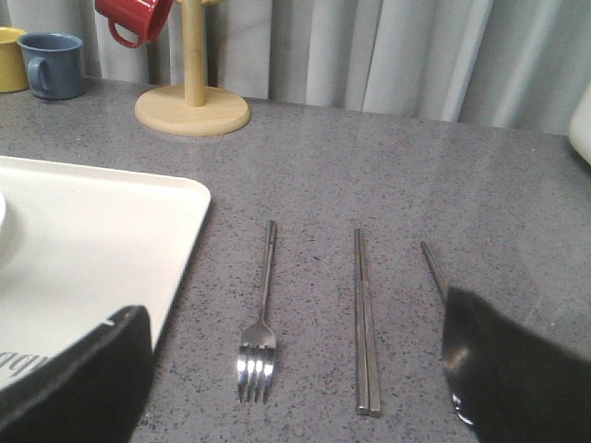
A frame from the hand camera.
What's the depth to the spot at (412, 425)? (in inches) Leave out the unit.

11

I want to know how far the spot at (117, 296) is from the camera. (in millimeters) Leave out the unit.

333

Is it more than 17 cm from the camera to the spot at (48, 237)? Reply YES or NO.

YES

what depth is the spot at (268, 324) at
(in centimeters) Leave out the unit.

33

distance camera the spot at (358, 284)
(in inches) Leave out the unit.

15

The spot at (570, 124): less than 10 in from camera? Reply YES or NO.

NO

